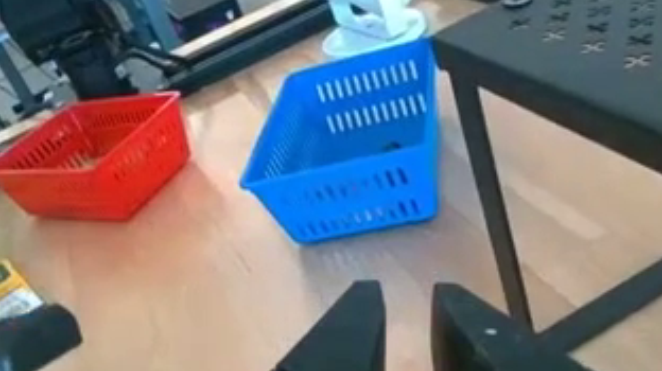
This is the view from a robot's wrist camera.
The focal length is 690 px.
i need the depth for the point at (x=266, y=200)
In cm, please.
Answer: 40 centimetres
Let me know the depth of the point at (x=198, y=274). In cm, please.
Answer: 44 centimetres
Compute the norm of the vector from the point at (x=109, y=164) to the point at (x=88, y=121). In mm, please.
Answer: 157 millimetres
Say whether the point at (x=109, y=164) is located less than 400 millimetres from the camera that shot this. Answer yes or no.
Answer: no
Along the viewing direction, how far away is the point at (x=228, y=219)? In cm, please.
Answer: 48 centimetres
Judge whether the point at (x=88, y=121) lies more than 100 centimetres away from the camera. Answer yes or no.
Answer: no
